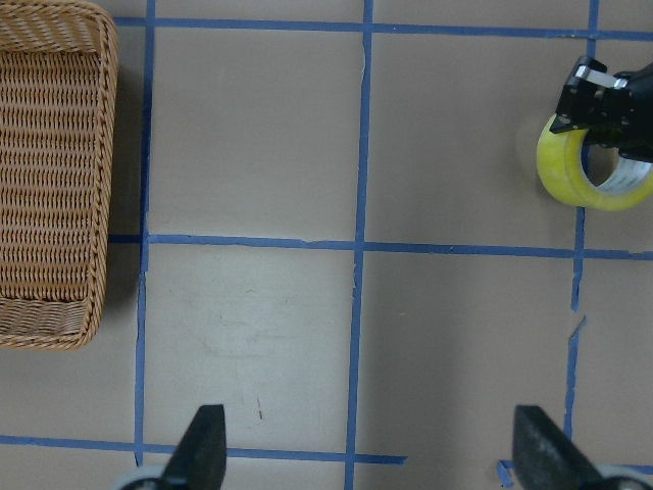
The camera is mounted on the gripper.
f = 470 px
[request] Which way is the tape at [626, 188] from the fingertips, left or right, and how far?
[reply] For the tape at [626, 188]: 27.9 centimetres right.
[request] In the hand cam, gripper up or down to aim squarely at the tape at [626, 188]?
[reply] I'd say up.
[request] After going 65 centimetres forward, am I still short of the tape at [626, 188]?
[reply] No.
